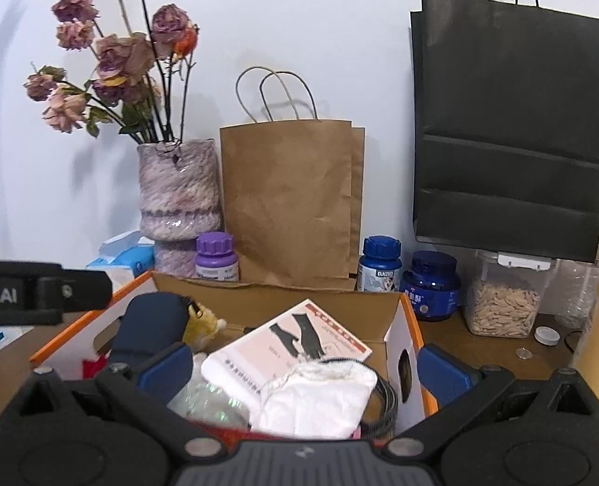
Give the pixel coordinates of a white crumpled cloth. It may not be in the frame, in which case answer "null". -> (319, 399)
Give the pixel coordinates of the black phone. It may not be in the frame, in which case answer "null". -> null
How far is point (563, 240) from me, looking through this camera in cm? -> 33.1 cm
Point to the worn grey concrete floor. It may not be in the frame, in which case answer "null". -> null
